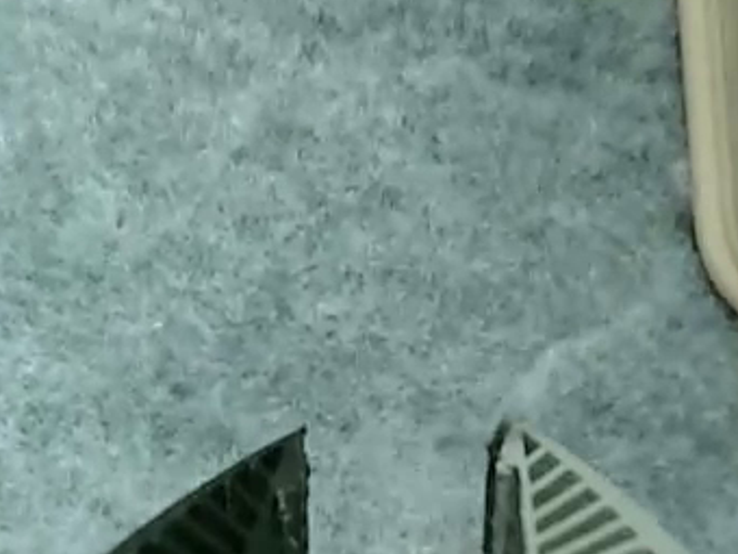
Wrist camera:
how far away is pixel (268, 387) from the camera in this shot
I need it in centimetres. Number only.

14.3

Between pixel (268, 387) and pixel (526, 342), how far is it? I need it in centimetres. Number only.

3.8

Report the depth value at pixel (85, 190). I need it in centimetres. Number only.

14.7

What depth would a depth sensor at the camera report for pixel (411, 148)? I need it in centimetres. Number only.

14.4

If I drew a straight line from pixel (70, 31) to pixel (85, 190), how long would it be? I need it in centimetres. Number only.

2.4

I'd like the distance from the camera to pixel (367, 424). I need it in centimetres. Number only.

14.2

